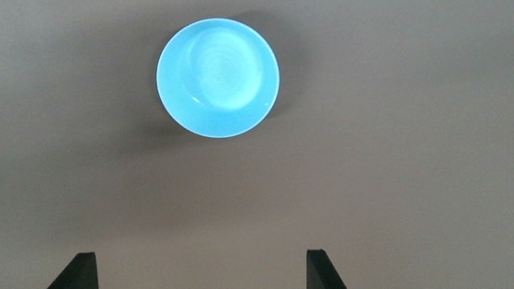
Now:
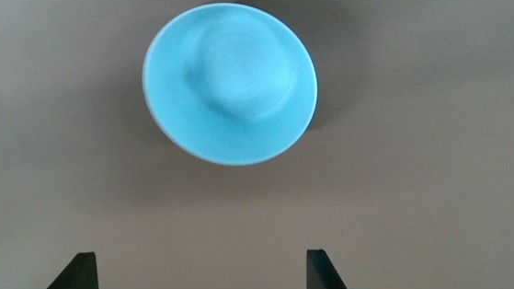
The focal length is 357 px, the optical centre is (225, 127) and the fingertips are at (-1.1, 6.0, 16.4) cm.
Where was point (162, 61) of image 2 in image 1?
[168, 62]
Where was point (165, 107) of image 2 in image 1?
[169, 97]
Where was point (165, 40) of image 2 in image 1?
[172, 47]
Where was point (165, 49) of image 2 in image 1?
[170, 54]
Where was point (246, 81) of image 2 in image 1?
[227, 80]
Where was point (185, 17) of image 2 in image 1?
[185, 30]
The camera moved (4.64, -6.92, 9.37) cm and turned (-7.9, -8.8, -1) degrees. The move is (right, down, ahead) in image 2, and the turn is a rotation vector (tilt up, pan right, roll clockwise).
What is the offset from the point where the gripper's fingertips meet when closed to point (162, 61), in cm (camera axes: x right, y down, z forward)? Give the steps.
In image 1: (168, 62)
Lens distortion: small
With the camera's turn undone = (168, 62) rotated by (7.9, 8.8, 1) degrees = (224, 10)
Disparity in x = 224 - 162 = 62 px
Pixels from centre = 224 - 225 = -1 px
Depth = (focal length * move right - pixels from centre * move ahead) / disparity = (357 * 4.64 - (-1) * 9.37) / 62 = (1656.48 - (-9.37)) / 62 = 1665.85 / 62 = 26.9 cm
Right of the camera = (x - centre x) * depth / focal length = (162 - 225) * 26.9 / 357 = -4.7 cm
Down from the camera = (y - centre y) * depth / focal length = (61 - 127) * 26.9 / 357 = -5.0 cm
Offset = (right, down, depth) - fingertips = (-4.7, -5.0, 26.9) - (-1.1, 6.0, 16.4) = (-3.6, -11.0, 10.5) cm
Between the fingers? no
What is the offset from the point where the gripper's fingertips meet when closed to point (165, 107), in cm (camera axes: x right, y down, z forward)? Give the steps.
In image 1: (169, 97)
Lens distortion: small
With the camera's turn undone = (169, 97) rotated by (7.9, 8.8, 1) degrees = (225, 47)
Disparity in x = 225 - 165 = 60 px
Pixels from centre = 225 - 225 = 0 px
Depth = (focal length * move right - pixels from centre * move ahead) / disparity = (357 * 4.64 - 0 * 9.37) / 60 = (1656.48 - 0) / 60 = 1656.48 / 60 = 27.6 cm
Right of the camera = (x - centre x) * depth / focal length = (165 - 225) * 27.6 / 357 = -4.6 cm
Down from the camera = (y - centre y) * depth / focal length = (107 - 127) * 27.6 / 357 = -1.5 cm
Offset = (right, down, depth) - fingertips = (-4.6, -1.5, 27.6) - (-1.1, 6.0, 16.4) = (-3.5, -7.5, 11.2) cm
Between the fingers? no
